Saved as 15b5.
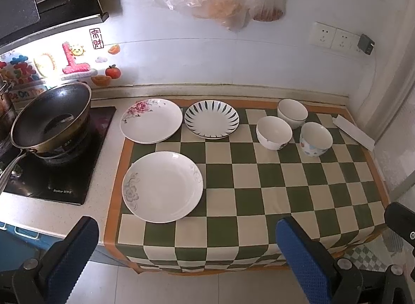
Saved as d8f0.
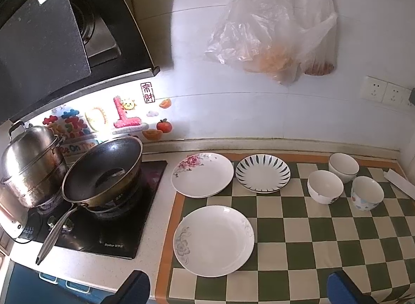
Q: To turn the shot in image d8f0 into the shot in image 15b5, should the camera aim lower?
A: yes
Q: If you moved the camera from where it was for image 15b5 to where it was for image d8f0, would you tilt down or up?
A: up
